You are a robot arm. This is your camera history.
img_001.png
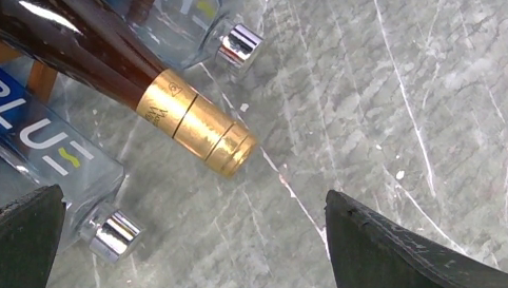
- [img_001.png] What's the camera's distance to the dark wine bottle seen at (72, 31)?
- Maybe 232 mm.
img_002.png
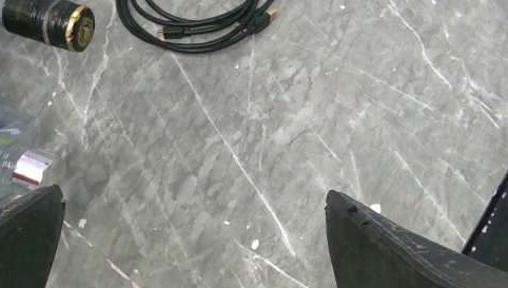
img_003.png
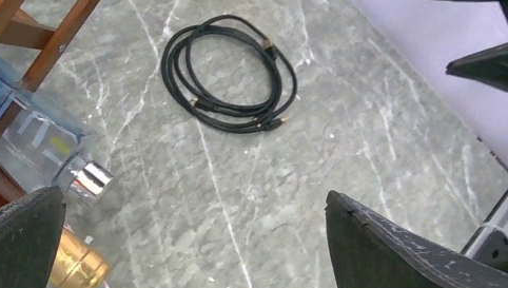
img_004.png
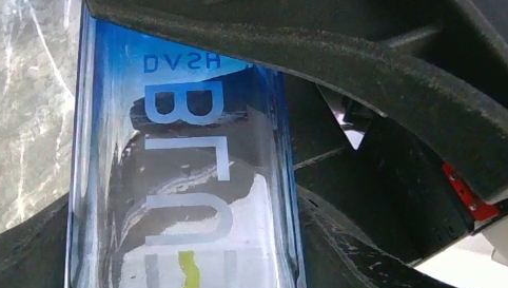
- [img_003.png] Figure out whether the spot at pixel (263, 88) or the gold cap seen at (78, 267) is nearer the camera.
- The gold cap seen at (78, 267) is nearer.
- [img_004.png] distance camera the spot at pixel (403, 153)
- Somewhere near 162 mm.
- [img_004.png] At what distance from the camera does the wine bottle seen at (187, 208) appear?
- It's roughly 114 mm from the lens.
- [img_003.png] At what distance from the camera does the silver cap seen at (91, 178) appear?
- I'd say 330 mm.
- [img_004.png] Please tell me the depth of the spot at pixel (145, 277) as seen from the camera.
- Looks like 105 mm.
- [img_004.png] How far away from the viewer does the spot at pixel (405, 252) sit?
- Roughly 173 mm.
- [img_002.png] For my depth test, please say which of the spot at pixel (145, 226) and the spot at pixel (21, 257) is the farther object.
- I'd go with the spot at pixel (145, 226).
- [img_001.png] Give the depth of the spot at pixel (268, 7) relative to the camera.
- About 418 mm.
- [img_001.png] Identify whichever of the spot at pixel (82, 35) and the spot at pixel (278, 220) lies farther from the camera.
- Looks like the spot at pixel (278, 220).
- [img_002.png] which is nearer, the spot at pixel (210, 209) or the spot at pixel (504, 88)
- The spot at pixel (210, 209).
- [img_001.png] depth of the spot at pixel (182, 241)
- Close to 362 mm.
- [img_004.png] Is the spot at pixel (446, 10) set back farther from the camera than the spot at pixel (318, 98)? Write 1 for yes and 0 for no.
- 0
